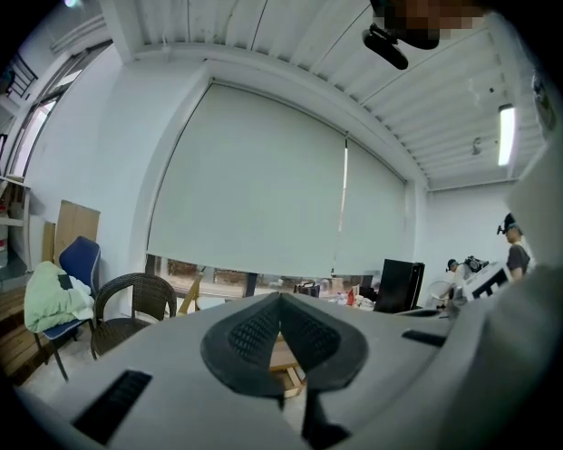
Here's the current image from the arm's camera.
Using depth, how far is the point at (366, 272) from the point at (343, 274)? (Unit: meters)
I'd say 0.473 meters.
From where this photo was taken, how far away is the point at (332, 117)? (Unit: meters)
Somewhere near 1.404 meters.
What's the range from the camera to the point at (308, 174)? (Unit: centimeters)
It's 132.0 centimeters away.
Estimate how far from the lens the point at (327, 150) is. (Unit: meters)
Somewhere near 1.433 meters.
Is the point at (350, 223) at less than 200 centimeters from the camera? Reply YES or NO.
YES.
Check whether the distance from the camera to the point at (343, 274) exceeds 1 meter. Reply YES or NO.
YES.
